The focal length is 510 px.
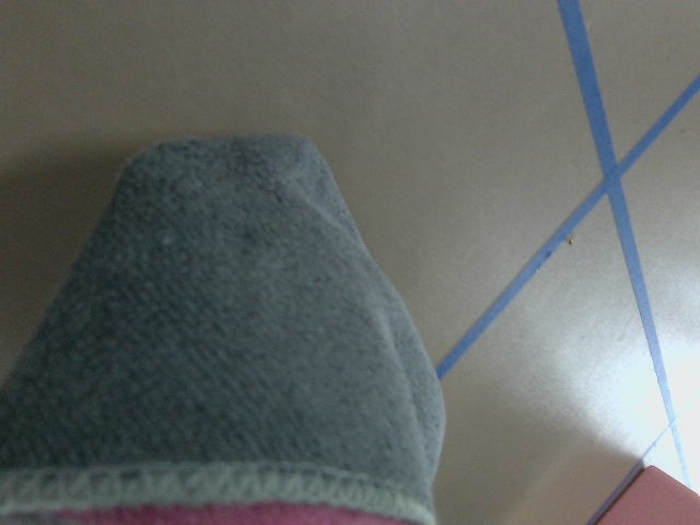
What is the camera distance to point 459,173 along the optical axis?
20.4cm

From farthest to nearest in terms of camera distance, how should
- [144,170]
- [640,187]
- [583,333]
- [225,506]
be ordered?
[583,333] → [640,187] → [144,170] → [225,506]

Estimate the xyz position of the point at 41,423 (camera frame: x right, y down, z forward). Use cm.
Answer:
(-4.3, 2.3, 7.0)

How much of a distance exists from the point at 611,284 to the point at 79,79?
1.015 ft

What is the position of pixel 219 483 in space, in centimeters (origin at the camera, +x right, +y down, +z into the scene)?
(-1.7, 2.9, 6.6)

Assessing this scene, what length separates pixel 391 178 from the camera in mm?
186

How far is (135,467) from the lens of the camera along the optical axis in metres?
0.07

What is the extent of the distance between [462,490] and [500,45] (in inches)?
10.73

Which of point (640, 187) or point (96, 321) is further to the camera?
point (640, 187)

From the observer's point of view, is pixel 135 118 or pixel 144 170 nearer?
pixel 144 170

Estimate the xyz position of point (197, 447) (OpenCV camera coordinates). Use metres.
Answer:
(-0.021, 0.025, 0.069)

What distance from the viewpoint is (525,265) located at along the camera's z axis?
0.847 feet

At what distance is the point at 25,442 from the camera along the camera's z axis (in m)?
0.07

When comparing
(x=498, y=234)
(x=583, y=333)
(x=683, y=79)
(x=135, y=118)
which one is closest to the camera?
(x=135, y=118)

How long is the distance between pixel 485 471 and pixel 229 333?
30.7 centimetres

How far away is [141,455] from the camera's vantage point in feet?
0.22

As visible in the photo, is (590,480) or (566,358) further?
(590,480)

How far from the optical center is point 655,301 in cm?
36.8

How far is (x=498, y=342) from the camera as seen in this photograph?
0.28m

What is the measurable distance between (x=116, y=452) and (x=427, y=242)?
16.1cm

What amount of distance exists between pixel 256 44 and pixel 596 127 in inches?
6.85

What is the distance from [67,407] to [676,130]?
1.042ft

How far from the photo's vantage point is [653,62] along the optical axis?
242mm
